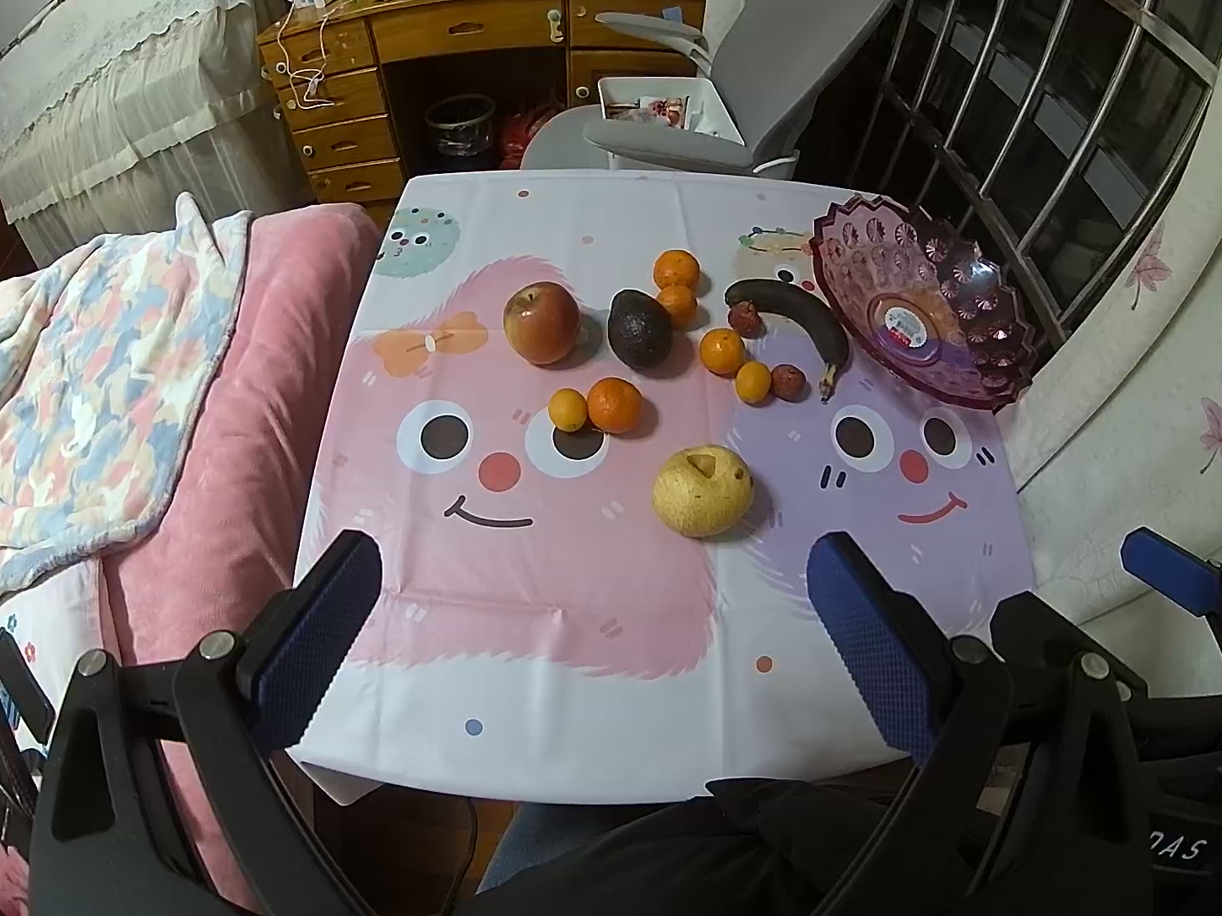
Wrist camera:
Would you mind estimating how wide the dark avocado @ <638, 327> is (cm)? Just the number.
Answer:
6.6
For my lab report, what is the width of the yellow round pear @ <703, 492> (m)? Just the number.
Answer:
0.071
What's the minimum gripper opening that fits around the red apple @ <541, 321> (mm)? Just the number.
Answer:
66
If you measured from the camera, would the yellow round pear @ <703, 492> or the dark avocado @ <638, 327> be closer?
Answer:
yellow round pear
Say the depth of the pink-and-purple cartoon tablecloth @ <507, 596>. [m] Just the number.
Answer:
0.355
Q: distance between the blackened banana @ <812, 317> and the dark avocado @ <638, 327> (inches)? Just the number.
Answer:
7.1
